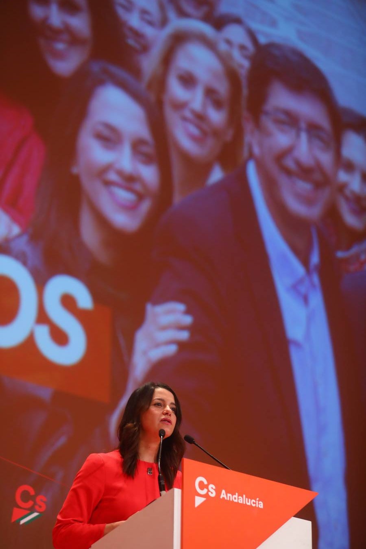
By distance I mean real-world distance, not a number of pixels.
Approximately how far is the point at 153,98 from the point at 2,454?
2.86m

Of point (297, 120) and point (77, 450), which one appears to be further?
point (297, 120)

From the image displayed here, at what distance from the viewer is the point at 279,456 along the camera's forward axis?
28.2 ft

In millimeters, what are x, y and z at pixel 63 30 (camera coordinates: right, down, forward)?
(-646, -1319, 8234)

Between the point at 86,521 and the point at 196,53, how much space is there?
5.06 m

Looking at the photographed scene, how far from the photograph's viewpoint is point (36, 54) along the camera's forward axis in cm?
807

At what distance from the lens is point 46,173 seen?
777 cm

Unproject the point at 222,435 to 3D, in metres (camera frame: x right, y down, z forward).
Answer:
(0.21, 0.87, 8.24)

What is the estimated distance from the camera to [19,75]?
313 inches

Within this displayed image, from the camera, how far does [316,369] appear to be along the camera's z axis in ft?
30.6

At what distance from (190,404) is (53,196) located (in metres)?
1.35

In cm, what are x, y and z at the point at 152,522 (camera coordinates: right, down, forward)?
(-8, 65, 400)

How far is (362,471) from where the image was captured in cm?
931

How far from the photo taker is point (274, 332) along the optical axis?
9.12m

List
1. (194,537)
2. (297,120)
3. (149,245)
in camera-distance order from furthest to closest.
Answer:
(297,120) → (149,245) → (194,537)

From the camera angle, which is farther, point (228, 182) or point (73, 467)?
point (228, 182)

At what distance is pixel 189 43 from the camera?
9.42 m

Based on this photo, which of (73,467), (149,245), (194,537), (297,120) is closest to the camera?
(194,537)

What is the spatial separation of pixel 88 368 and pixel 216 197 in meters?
2.06

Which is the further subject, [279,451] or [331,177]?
[331,177]

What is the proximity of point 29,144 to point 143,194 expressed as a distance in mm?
941

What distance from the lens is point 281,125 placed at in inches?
396

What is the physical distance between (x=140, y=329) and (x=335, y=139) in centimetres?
321
